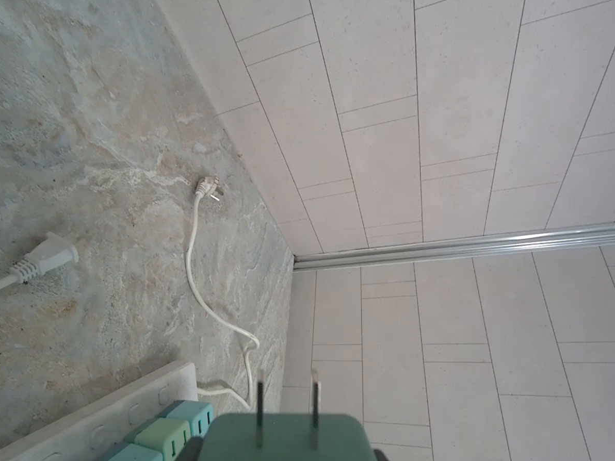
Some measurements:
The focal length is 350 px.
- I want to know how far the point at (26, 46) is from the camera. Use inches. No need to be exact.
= 11
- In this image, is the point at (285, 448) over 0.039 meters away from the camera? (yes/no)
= Yes.
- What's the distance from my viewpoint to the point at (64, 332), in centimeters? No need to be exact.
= 27
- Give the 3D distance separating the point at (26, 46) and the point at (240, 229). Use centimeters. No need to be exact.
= 38
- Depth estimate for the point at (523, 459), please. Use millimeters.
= 620
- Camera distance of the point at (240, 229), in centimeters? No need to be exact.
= 61
